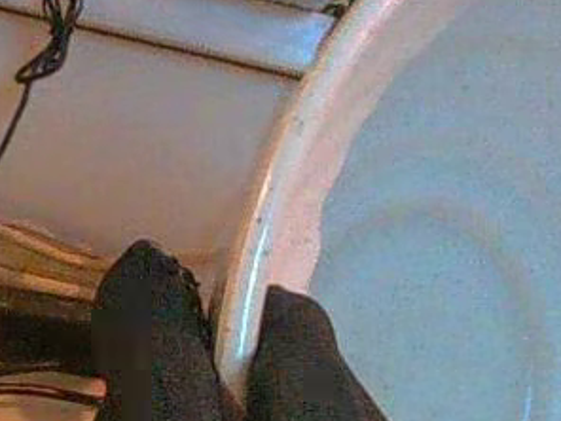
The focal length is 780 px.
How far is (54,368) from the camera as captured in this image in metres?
0.433

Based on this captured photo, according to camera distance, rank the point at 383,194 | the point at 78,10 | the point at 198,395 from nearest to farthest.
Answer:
the point at 198,395
the point at 383,194
the point at 78,10

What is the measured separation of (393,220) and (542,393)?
0.183 ft

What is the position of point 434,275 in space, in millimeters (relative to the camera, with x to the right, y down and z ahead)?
(29, 13, 155)

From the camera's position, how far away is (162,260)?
0.091 m

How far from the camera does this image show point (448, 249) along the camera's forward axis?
156mm

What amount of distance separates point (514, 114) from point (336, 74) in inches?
2.97

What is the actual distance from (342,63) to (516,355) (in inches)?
4.12

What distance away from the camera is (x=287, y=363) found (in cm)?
7.6

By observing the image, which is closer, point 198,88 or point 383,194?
point 383,194

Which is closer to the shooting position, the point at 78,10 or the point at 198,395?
the point at 198,395

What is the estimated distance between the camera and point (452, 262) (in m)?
0.157

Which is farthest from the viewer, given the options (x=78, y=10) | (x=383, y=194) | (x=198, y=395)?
(x=78, y=10)

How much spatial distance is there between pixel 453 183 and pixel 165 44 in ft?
1.179

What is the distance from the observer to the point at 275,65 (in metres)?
0.488

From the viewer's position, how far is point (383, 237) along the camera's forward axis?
14.7 cm

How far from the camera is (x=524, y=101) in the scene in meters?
0.149

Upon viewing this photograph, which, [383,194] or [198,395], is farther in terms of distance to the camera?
[383,194]

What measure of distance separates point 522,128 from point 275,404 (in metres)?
0.097

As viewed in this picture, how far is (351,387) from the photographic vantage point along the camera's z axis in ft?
0.247

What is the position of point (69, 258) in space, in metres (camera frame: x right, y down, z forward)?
(-0.137, 0.032, 0.484)

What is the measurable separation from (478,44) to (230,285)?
75 millimetres

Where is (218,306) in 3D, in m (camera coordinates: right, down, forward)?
(-0.007, 0.010, 0.081)
